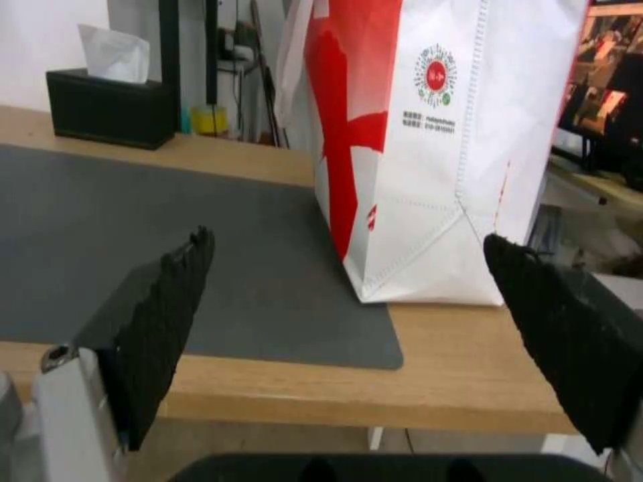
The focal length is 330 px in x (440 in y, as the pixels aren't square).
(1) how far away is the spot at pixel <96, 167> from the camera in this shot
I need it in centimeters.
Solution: 56.7 centimeters.
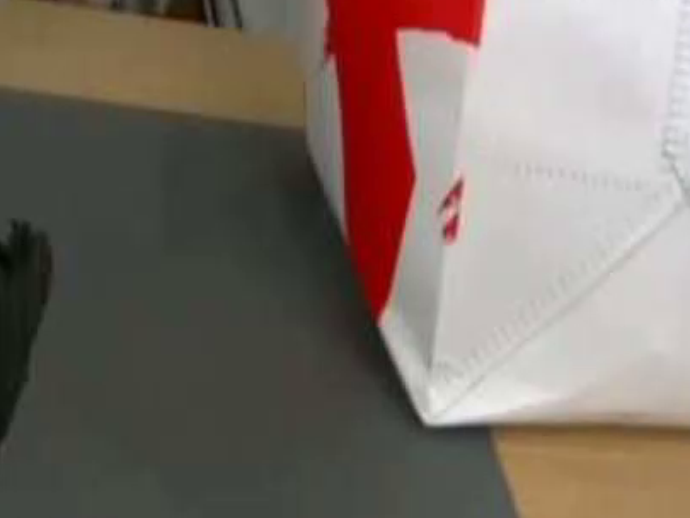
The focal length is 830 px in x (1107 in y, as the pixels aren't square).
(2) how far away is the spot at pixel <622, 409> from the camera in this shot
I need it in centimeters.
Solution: 38.4 centimeters.
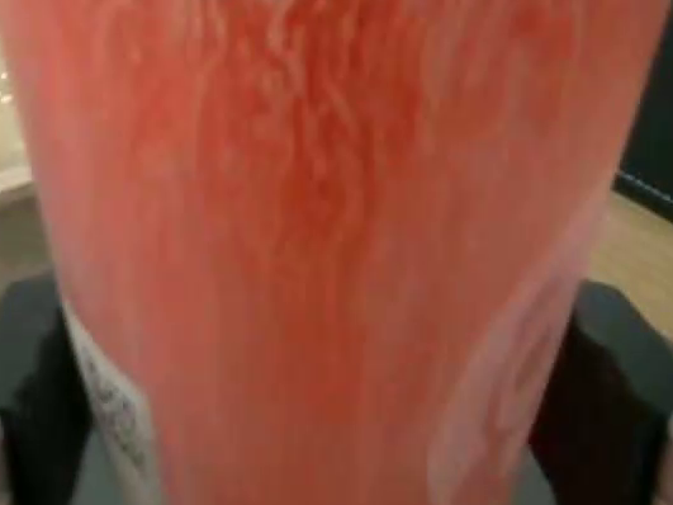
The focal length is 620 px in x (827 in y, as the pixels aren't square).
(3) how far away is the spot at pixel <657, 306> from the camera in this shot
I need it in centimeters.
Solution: 30.0 centimeters.
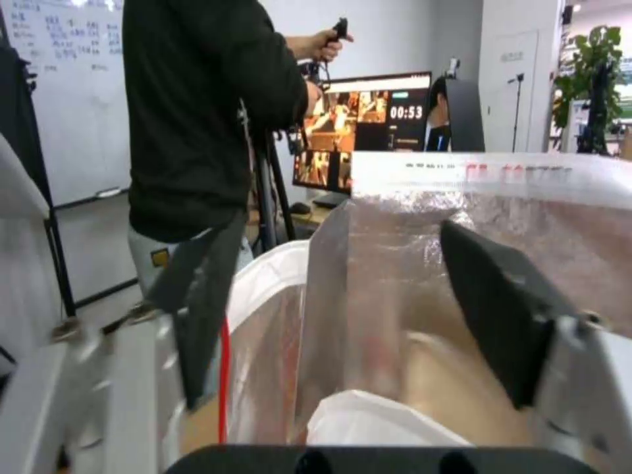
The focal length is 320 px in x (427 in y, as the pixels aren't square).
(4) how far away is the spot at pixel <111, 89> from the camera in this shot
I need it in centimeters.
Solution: 202.1 centimeters.
